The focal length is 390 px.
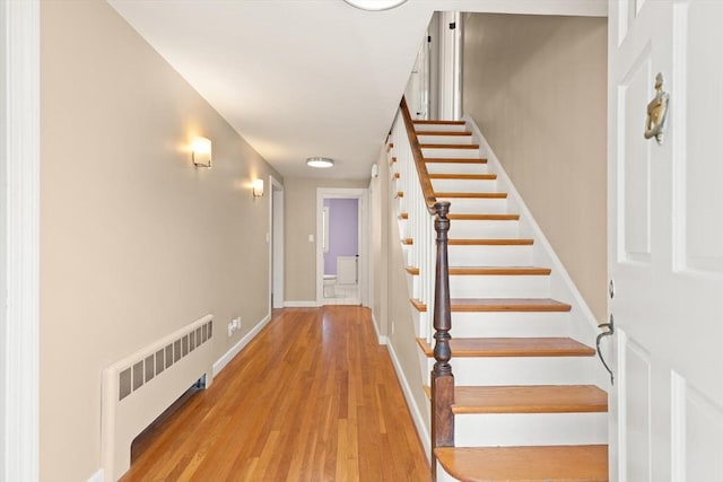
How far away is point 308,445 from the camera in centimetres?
210

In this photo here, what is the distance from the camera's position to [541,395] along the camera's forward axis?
5.80 feet

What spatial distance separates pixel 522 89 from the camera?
2.87 m

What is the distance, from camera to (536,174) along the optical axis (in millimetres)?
2625

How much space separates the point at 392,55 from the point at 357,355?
270 cm

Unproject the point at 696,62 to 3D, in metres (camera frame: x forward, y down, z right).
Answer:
(0.64, -0.30, 0.56)

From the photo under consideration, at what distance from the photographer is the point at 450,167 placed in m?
3.47

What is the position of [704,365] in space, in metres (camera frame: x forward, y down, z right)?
(0.61, 0.20, 0.54)

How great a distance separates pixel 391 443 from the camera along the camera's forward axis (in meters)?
2.13

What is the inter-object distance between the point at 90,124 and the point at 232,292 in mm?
2263

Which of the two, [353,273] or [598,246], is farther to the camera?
[353,273]

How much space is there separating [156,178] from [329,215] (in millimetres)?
8555

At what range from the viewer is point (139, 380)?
1952 millimetres

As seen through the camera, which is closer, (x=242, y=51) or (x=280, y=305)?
(x=242, y=51)

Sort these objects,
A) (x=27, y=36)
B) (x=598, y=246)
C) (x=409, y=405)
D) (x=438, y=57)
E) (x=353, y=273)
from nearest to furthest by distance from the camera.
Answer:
1. (x=27, y=36)
2. (x=598, y=246)
3. (x=409, y=405)
4. (x=438, y=57)
5. (x=353, y=273)

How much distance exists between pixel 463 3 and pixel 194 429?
2.67 meters

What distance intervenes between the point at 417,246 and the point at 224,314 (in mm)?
1983

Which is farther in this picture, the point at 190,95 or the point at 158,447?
the point at 190,95

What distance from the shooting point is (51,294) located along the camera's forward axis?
143cm

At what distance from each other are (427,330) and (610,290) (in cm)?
116

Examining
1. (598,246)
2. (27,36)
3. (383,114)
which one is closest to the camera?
(27,36)

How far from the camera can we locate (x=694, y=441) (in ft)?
2.11

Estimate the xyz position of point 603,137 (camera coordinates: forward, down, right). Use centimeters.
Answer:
(186, -50, 116)
